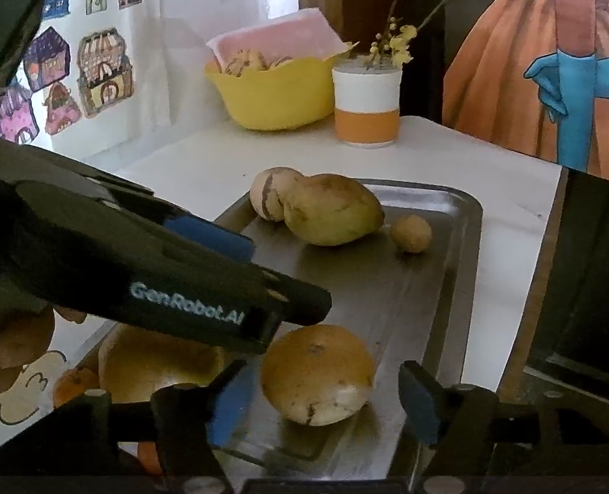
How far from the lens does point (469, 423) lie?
0.074 metres

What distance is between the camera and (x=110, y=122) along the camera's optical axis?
459 mm

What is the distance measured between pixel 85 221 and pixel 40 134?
39.1 cm

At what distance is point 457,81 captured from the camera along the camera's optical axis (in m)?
0.706

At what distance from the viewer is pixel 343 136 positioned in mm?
490

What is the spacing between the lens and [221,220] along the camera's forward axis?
0.331 m

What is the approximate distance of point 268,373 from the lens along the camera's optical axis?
142mm

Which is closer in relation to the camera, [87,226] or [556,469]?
[556,469]

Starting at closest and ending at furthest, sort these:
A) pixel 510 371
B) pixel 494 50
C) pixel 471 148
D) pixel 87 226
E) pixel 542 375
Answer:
pixel 87 226
pixel 510 371
pixel 471 148
pixel 494 50
pixel 542 375

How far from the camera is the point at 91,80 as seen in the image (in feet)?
1.364

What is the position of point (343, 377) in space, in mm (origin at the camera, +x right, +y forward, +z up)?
(13, 134, -45)

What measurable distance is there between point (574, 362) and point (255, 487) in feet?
3.456

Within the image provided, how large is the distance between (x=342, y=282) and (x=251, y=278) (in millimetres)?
145

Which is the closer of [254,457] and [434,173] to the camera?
[254,457]

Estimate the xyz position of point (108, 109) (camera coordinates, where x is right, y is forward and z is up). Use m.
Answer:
(-0.246, 0.448, 0.174)

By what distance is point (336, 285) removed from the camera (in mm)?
262

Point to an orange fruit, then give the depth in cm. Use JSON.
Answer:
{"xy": [317, 375], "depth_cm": 13.3}

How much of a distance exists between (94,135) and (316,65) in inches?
11.20
